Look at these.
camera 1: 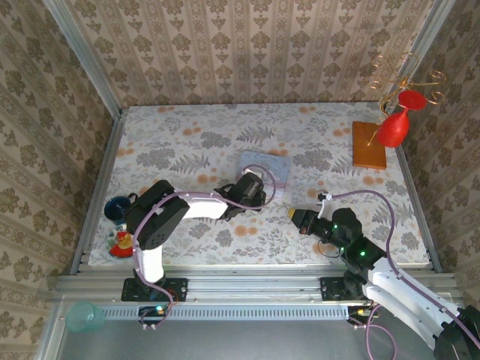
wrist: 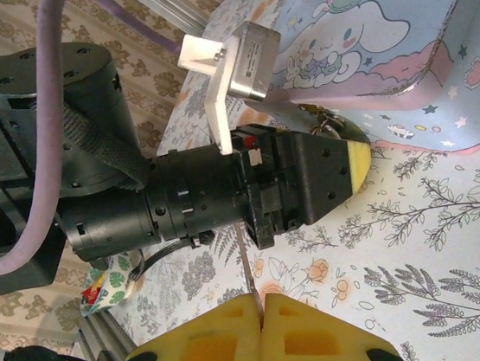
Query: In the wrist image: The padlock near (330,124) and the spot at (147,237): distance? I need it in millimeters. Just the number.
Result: 138
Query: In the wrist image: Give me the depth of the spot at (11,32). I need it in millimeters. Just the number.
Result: 695
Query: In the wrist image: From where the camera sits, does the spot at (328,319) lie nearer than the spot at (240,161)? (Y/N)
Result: Y
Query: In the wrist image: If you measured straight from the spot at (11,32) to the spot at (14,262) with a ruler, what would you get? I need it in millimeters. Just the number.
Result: 740
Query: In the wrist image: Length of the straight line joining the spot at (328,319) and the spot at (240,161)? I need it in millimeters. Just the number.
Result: 126
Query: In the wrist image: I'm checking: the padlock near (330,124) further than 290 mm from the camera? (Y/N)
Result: N
